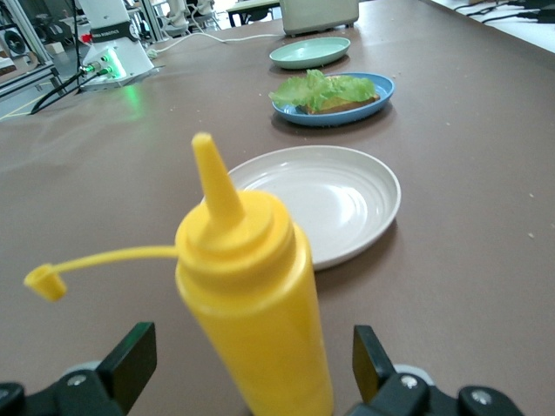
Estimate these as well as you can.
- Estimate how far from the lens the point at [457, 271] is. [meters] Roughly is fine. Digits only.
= 0.26
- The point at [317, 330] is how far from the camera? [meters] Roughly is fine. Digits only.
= 0.13
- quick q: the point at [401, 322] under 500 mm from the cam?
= Yes
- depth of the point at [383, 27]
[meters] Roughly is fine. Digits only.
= 1.00
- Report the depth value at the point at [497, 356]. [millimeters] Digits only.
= 204
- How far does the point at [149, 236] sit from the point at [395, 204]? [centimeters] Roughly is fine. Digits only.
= 25
